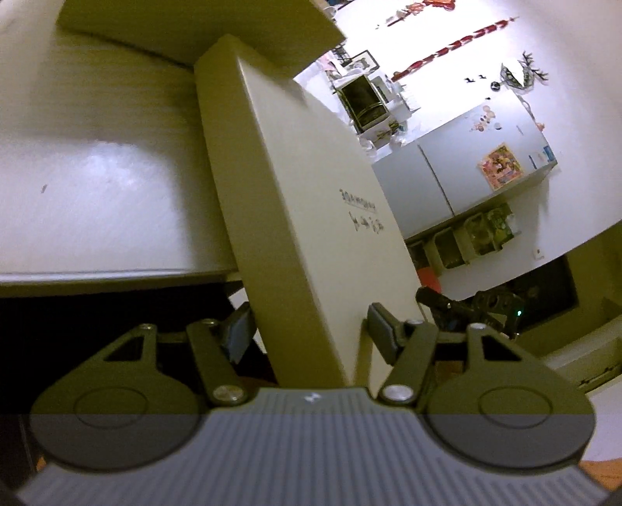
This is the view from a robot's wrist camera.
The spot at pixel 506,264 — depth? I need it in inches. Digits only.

66.7

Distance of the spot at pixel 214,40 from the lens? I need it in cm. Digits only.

17.2

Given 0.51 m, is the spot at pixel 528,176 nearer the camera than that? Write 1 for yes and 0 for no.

0

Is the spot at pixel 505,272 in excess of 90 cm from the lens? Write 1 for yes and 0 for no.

1

